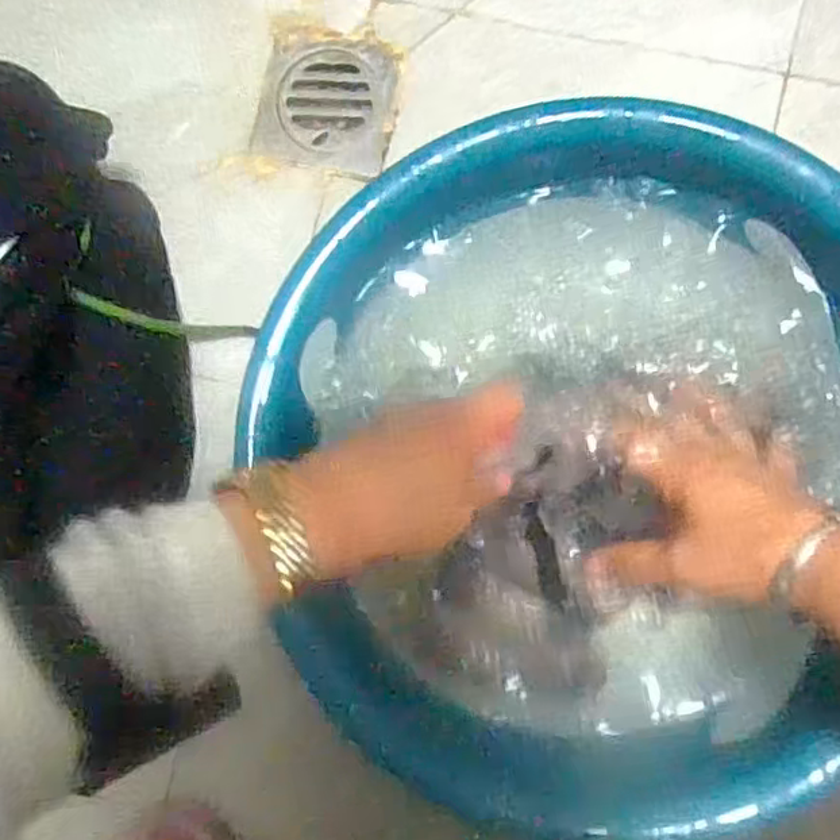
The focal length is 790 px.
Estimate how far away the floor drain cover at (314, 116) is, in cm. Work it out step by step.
Opposite edges: (343, 36), (314, 168)
Physical size ≈ 9.6 cm
Apparent size = √((343 − 314)² + (168 − 36)²) = 135 px
Distance = focal length × physical size / apparent size = 790 × 9.6 / 135 = 56.2 cm
